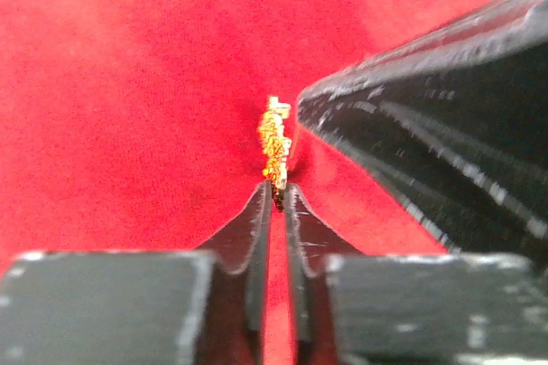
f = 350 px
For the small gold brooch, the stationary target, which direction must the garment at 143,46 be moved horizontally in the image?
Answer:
right
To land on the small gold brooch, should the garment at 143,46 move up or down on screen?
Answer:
down
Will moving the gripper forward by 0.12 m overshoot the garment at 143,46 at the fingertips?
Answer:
Yes.
